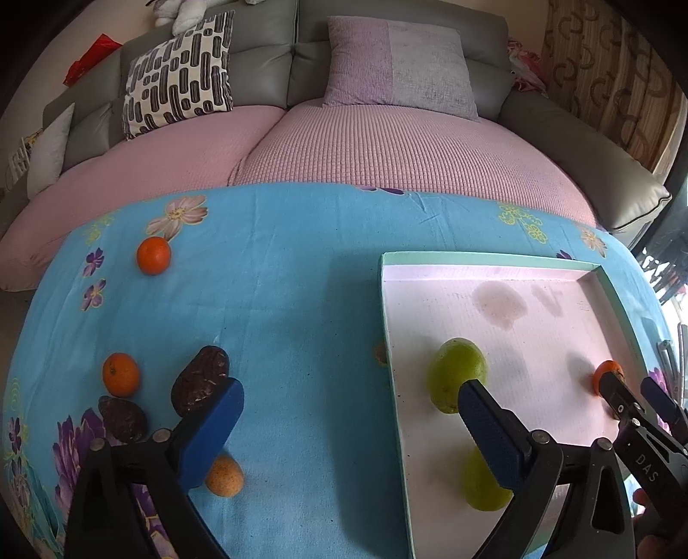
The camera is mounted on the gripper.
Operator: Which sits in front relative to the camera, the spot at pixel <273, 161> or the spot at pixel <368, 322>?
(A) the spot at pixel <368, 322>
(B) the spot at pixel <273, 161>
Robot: A
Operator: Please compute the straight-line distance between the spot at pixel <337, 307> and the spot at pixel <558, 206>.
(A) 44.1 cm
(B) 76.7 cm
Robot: A
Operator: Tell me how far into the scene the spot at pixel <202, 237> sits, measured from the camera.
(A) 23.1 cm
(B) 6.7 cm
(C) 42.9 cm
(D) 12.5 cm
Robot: A
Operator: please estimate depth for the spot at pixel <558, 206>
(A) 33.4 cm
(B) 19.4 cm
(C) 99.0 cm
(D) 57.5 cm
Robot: A
